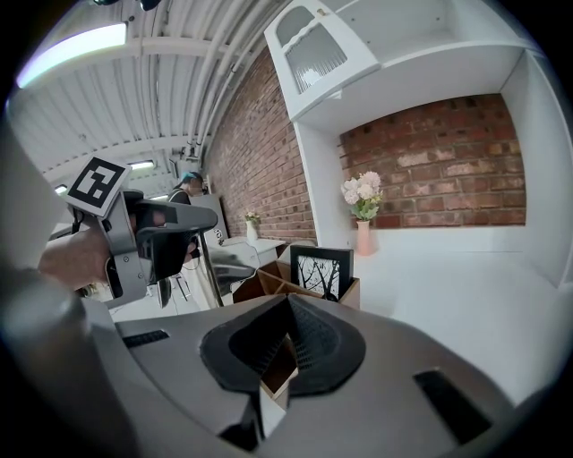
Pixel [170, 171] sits 2.91 m from the camera.
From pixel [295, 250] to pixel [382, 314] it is 0.21 m.
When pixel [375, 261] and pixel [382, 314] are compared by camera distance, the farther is pixel [375, 261].
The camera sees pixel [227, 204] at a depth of 2.05 m.
